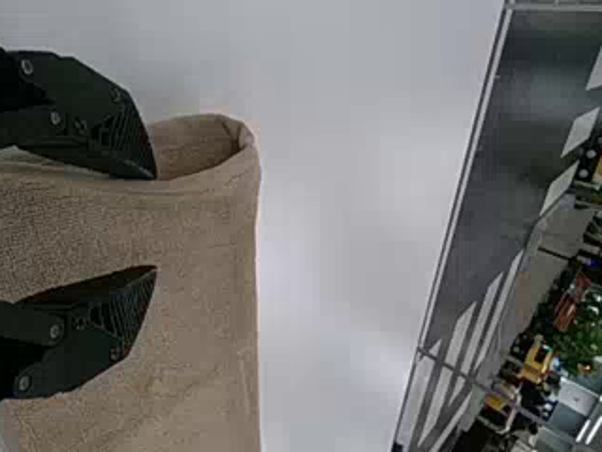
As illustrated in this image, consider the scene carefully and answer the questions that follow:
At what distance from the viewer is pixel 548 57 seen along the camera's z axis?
363.9cm

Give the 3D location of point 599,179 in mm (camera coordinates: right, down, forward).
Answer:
(5490, -849, 7481)

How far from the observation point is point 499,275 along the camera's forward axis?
555.3cm

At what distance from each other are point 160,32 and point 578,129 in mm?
7186

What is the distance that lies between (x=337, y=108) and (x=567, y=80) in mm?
5215

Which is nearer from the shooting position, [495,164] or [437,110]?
[437,110]

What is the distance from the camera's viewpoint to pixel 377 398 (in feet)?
2.337

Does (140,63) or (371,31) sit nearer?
(140,63)

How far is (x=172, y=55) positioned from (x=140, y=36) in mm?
21

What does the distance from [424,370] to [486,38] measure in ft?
14.684

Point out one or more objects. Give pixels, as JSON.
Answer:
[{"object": "towel", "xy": [189, 311]}]

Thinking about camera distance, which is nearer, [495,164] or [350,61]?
[350,61]

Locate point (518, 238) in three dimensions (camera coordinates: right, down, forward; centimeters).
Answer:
(296.2, 16.8, 556.0)

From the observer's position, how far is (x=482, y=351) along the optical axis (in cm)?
659.3

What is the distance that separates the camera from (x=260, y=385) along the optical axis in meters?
0.430

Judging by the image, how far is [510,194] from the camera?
4.428 metres

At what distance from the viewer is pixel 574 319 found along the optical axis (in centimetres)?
1002.3

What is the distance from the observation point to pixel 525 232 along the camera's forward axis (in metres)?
5.871
